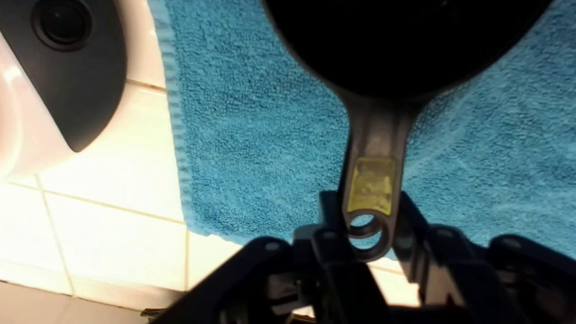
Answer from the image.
How far from the camera would you say the spot at pixel (173, 25) is?
=> About 19.4 centimeters
What depth does the camera see the dark bowl at pixel (400, 30) at?
=> About 16.6 centimeters
Say the depth of the spot at pixel (340, 147).
=> About 22.4 centimeters
Between the spot at pixel (207, 190) and the spot at pixel (525, 138), what's closest to the camera?
=> The spot at pixel (525, 138)
Estimate how far from the lens the spot at pixel (23, 52) is.
=> About 16.7 centimeters
How far from the camera would you say the spot at pixel (25, 62) is?
=> About 16.9 centimeters
What's the distance to the spot at pixel (54, 41) from the camera position?
=> About 17.2 centimeters
